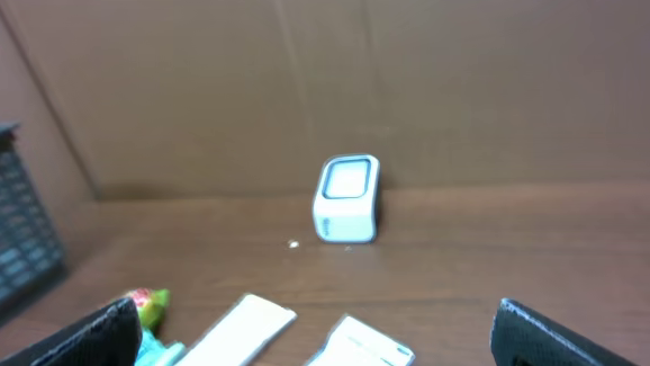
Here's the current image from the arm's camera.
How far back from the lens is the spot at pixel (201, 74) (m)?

~0.699 m.

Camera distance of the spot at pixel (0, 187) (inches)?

~21.3 in.

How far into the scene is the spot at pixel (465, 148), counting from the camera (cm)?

~59.6 cm.

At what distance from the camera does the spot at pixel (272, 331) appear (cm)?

~41.1 cm.

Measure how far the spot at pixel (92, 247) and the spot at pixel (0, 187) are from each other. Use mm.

~236 mm.

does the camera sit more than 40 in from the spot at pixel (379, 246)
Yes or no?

No.

